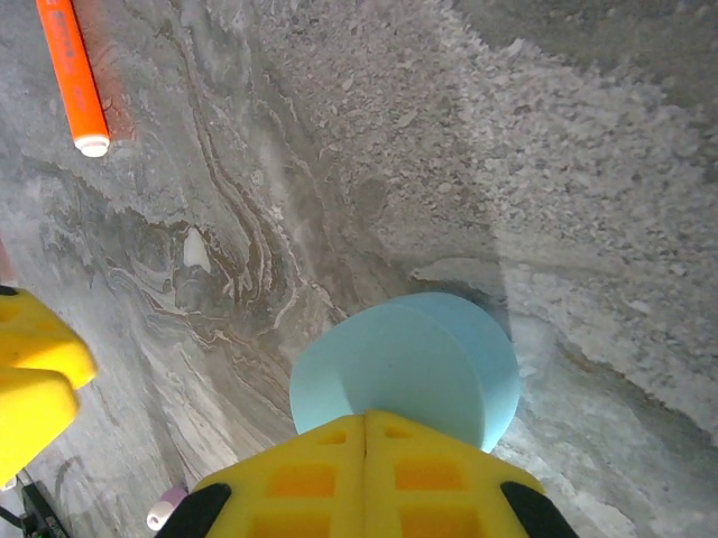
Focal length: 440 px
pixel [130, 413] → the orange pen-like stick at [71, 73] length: 190 millimeters
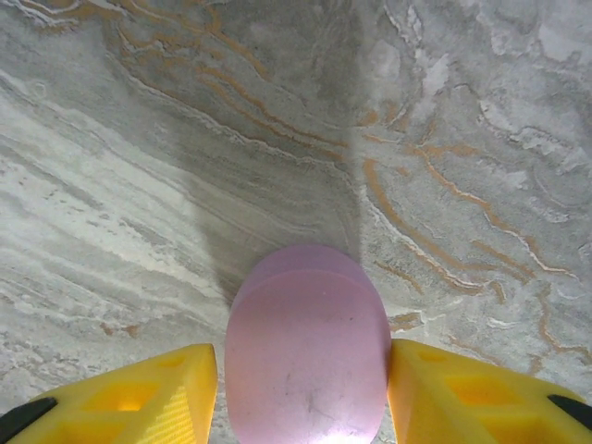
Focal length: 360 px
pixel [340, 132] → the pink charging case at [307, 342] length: 53 millimeters
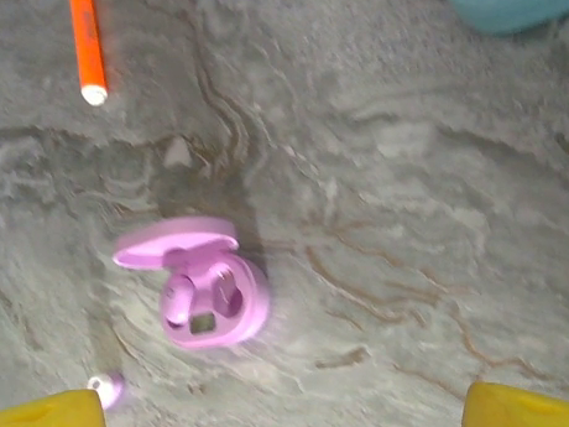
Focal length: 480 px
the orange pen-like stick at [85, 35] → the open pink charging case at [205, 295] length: 225 millimeters
